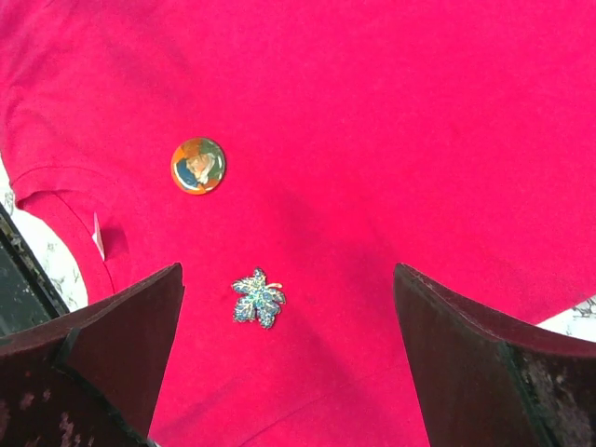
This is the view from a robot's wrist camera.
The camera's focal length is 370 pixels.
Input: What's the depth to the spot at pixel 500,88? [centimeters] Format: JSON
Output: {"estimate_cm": 22.9}
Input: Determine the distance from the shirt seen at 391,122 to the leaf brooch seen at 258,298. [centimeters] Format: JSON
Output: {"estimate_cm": 15.4}
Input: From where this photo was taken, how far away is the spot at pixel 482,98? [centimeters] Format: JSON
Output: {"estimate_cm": 23.2}
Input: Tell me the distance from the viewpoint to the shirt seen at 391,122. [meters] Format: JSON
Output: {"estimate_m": 0.246}
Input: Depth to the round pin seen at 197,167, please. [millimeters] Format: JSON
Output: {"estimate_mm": 277}
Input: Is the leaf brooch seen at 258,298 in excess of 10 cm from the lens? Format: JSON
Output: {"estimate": true}
